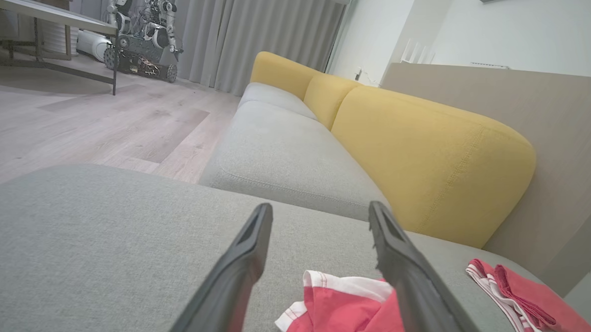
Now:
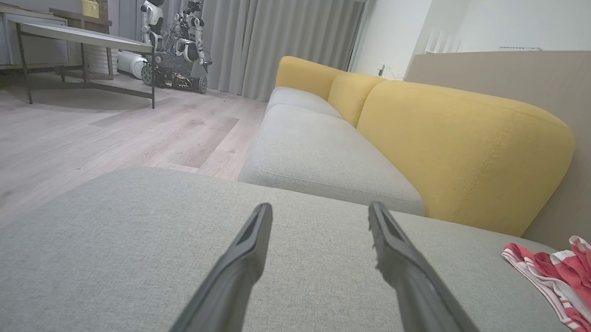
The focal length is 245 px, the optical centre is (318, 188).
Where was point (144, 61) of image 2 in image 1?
[108, 43]
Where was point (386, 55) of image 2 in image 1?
[363, 60]
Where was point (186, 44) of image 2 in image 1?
[156, 29]
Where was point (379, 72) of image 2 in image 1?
[356, 76]
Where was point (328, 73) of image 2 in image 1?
[305, 73]
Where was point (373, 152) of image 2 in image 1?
[346, 157]
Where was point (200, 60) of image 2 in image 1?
[171, 47]
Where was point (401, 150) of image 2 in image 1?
[373, 156]
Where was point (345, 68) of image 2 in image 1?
[323, 67]
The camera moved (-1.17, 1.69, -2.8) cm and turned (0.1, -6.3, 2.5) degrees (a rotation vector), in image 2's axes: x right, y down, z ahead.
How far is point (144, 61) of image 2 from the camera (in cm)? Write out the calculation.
In image 1: (108, 43)
Lens distortion: too large to triangulate
Depth by eye ≈ 261.5 cm
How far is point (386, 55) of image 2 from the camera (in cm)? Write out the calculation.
In image 1: (363, 60)
Lens distortion: small
Without the rotation = (363, 60) rotated by (-0.1, 6.3, -2.5) degrees = (386, 55)
Parallax in x = 386 − 386 = 0 px, too small to triangulate
Depth by eye ≈ 220.4 cm
